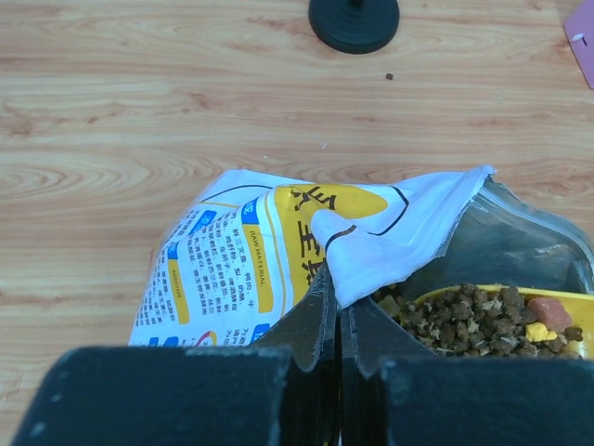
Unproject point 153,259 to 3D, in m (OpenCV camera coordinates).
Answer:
(-0.138, 0.036, 0.408)

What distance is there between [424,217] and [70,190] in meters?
0.40

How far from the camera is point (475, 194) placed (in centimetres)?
15.2

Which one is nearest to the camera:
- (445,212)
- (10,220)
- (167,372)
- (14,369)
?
(167,372)

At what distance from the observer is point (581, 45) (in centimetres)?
45.7

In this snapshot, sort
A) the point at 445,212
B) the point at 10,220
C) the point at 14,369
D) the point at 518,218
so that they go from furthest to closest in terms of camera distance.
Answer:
the point at 10,220
the point at 14,369
the point at 518,218
the point at 445,212

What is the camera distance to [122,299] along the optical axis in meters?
0.40

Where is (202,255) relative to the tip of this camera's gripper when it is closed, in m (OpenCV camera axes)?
(-0.057, -0.004, 0.037)

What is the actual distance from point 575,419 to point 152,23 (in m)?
0.55

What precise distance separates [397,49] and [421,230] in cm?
40.1

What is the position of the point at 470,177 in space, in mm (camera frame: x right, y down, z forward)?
(69, -18, 154)

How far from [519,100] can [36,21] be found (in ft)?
1.85

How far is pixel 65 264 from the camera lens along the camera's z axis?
411 mm

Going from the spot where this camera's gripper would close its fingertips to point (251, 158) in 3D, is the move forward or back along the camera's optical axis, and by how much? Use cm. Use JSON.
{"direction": "forward", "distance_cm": 29.0}

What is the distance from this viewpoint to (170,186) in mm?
431

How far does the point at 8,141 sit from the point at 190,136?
0.599ft

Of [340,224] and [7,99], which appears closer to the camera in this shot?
[340,224]

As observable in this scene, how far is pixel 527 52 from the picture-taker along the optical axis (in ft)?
1.55

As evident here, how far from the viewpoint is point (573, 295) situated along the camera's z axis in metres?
0.17

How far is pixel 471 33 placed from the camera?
0.48 m

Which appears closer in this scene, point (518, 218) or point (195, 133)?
point (518, 218)

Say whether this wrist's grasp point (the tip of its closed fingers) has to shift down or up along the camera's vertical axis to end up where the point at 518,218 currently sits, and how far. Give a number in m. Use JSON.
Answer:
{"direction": "up", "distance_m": 0.021}

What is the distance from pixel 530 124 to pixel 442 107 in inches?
4.25

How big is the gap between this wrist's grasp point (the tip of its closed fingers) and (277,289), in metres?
0.03

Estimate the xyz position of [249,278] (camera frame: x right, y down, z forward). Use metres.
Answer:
(-0.020, 0.024, 0.175)

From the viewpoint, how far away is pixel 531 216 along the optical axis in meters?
0.17
